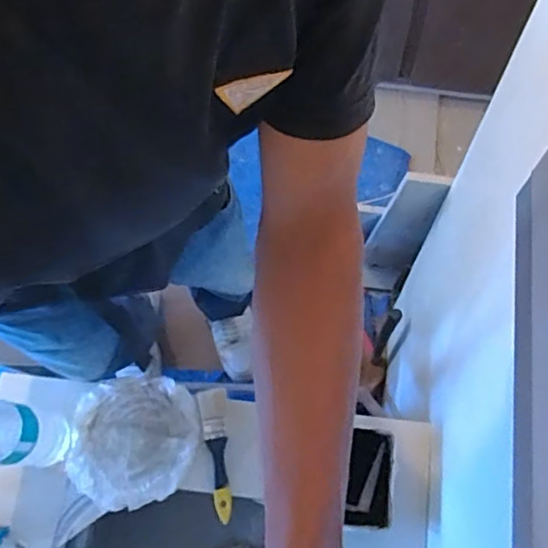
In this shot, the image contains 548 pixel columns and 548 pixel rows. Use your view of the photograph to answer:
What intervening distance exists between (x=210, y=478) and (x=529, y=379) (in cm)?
66.9

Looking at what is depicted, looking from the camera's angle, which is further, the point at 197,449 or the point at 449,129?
the point at 449,129

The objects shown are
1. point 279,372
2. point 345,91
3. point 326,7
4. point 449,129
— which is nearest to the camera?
point 326,7

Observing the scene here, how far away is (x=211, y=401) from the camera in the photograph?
0.94m

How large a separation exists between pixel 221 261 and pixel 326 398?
43.8 cm

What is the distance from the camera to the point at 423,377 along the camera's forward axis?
3.235 feet

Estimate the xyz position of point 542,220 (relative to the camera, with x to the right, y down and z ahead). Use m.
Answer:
(0.157, -0.031, 0.327)

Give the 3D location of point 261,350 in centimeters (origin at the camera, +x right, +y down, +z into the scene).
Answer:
(-0.7, 4.7, 37.1)

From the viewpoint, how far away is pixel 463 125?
195.1 cm

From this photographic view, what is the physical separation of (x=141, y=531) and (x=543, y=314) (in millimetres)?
1027

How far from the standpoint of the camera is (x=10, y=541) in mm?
904

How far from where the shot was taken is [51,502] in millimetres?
923

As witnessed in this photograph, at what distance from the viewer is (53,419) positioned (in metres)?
0.94

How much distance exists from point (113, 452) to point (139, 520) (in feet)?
0.98

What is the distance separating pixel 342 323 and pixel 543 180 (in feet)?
0.49

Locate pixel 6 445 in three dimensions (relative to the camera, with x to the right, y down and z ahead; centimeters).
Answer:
(-33.0, 21.0, 78.6)

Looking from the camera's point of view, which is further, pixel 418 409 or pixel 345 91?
pixel 418 409

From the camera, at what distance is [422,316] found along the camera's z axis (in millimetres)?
1023

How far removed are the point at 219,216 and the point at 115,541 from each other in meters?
0.76

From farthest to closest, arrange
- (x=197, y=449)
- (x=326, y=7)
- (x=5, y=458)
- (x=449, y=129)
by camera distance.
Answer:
(x=449, y=129), (x=197, y=449), (x=5, y=458), (x=326, y=7)

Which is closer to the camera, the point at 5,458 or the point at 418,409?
the point at 5,458

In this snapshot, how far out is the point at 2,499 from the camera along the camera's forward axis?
3.016ft

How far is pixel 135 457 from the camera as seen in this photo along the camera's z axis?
92.7cm
